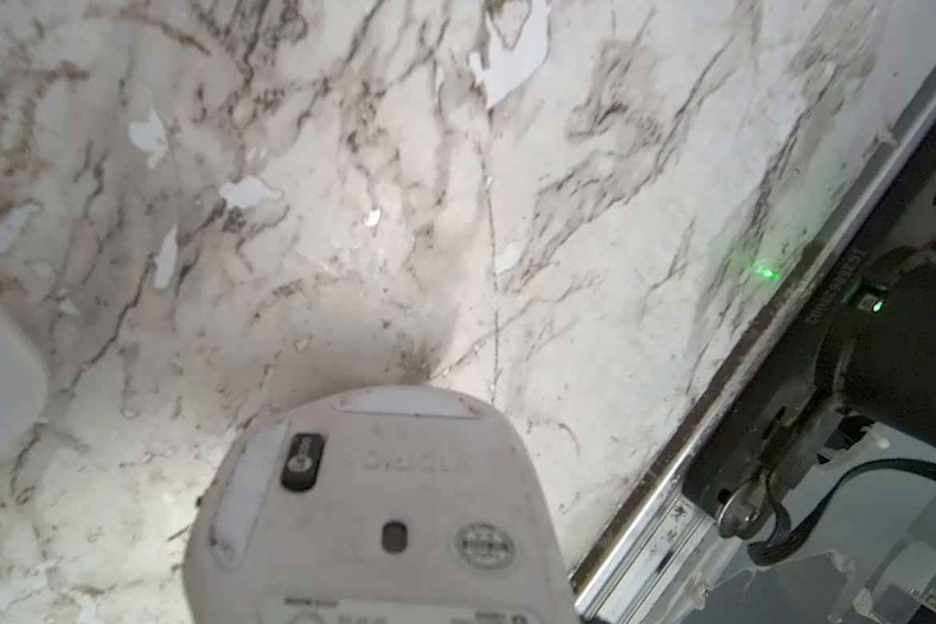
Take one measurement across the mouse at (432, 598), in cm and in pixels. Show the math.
Real span ≈ 5.3 cm
Opposite edges: (187, 598), (571, 598)
Span in the image = 571 − 187 = 384 px
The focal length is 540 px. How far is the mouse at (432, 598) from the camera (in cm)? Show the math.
Depth = focal length × real span ÷ span in the image = 540 × 5.3 ÷ 384 = 7.5 cm
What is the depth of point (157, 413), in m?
0.12
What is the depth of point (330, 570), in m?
0.07
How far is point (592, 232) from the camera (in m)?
0.16
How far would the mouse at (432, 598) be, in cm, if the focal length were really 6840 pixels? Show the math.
Depth = focal length × real span ÷ span in the image = 6840 × 5.3 ÷ 384 = 94.4 cm
